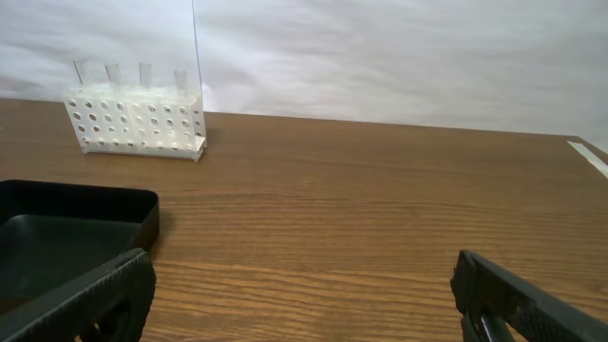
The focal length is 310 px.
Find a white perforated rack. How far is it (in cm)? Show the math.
Pixel: (131, 120)
Edge pixels: (66, 104), (202, 114)
Span in pixels = √((202 - 66)² + (114 - 104)²) = 136 px
True span ≈ 18.4 cm
Distance = focal length · true span / span in pixels = 310 · 18.4 / 136 = 41.9 cm
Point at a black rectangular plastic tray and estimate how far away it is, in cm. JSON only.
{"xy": [70, 224], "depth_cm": 33.2}
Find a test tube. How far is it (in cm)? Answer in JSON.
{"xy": [144, 66], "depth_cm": 56.5}
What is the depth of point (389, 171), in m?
0.475
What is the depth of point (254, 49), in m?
0.555
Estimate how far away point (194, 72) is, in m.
0.580
